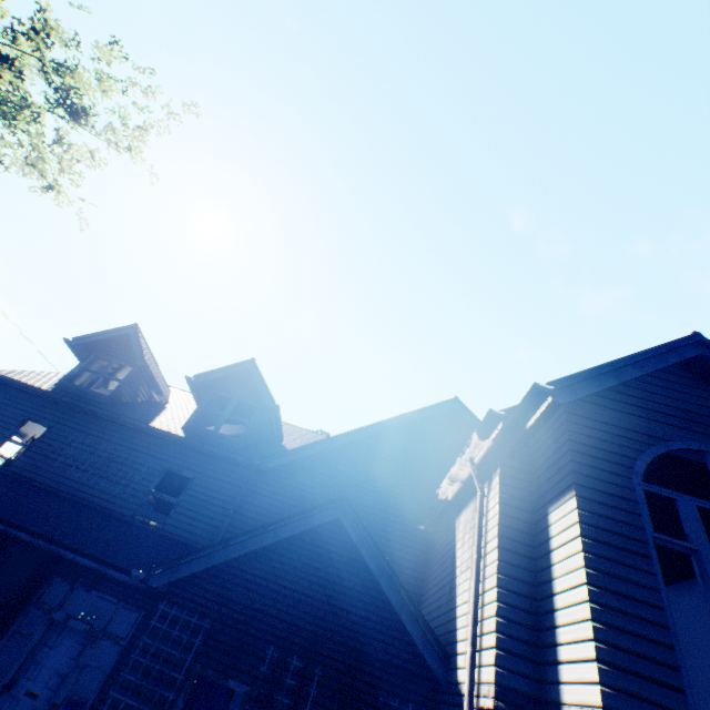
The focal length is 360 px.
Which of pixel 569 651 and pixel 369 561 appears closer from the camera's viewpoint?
pixel 569 651

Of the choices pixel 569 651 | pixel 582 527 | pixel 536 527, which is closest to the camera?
pixel 569 651

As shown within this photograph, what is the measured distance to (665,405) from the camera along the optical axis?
18.6 feet

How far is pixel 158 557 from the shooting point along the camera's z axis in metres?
8.35

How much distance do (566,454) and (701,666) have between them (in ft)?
20.1

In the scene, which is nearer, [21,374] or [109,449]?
[109,449]

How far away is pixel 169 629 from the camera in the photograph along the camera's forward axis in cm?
610

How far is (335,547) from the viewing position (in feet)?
23.6

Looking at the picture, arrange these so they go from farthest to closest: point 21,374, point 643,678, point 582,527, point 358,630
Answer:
point 21,374
point 358,630
point 582,527
point 643,678

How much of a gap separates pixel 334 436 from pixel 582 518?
25.0ft

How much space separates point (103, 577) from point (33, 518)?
2.16 m

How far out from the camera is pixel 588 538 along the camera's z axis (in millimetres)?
4176

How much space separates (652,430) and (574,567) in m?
2.61

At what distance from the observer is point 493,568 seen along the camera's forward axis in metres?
5.03

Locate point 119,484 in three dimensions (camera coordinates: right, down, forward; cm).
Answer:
(-670, 367, 1009)

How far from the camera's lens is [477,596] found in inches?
203

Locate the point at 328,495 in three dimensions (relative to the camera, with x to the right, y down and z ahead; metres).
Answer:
(-0.76, 4.10, 10.38)

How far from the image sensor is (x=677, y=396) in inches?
229

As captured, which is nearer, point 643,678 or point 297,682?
point 643,678

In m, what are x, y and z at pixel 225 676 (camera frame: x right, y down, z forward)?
(-2.09, 5.19, 5.74)

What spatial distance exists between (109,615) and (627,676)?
1643 centimetres

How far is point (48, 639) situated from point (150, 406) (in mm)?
7049

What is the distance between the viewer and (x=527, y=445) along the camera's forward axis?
6285mm
